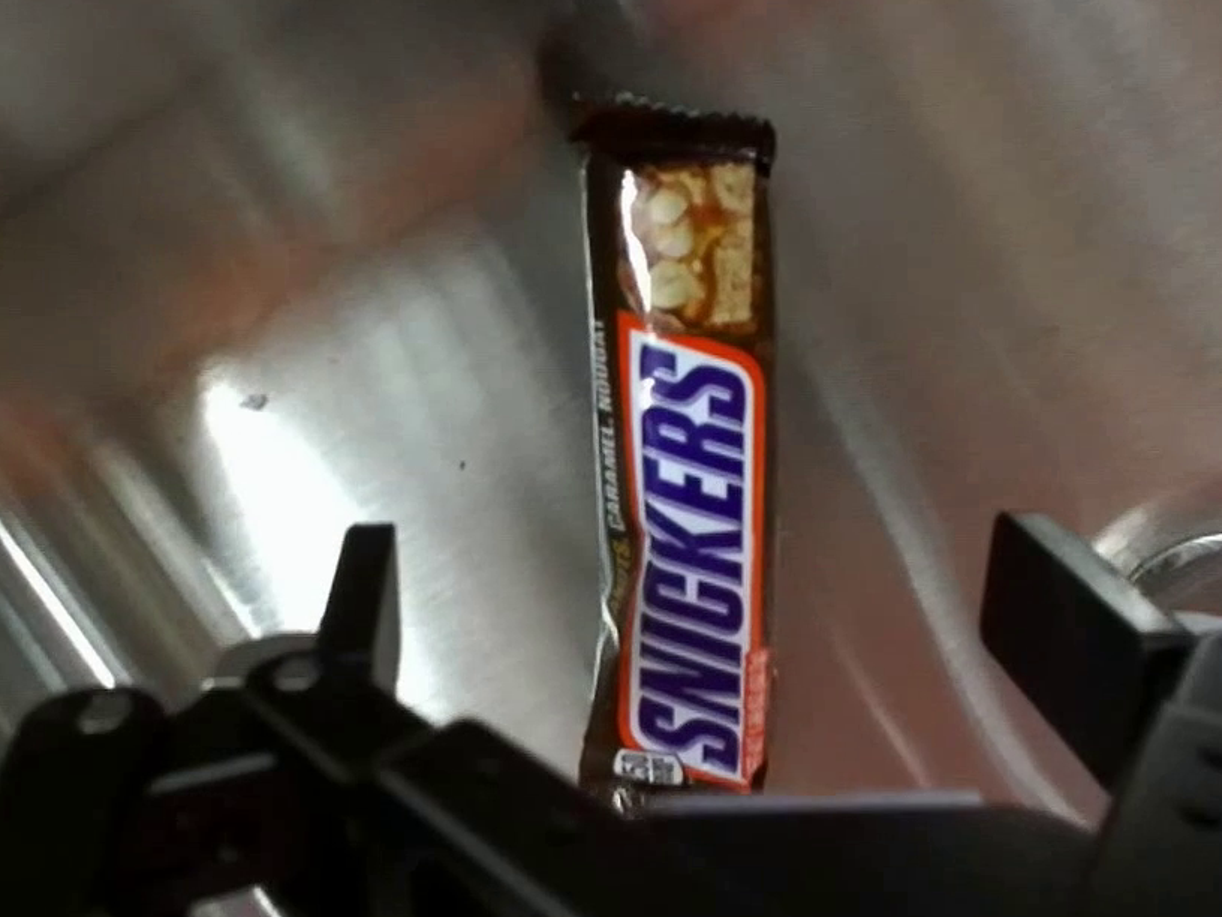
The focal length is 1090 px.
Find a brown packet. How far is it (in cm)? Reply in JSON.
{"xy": [673, 161], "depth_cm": 17.7}
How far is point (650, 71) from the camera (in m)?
0.19
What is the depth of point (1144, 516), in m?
0.20
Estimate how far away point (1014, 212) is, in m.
0.19
